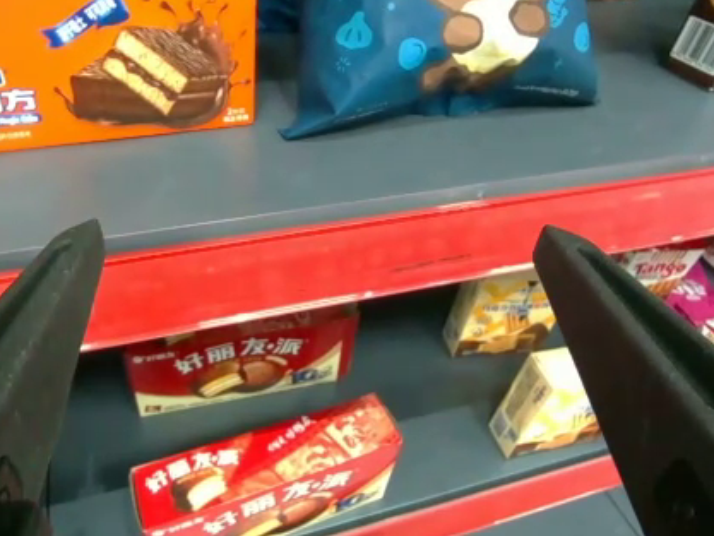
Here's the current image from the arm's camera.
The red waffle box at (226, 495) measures 0.103 meters across.
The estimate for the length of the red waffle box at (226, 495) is 0.236 meters.
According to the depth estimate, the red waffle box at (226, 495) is 0.473 meters from the camera.
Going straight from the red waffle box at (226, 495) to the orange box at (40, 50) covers 0.371 meters.
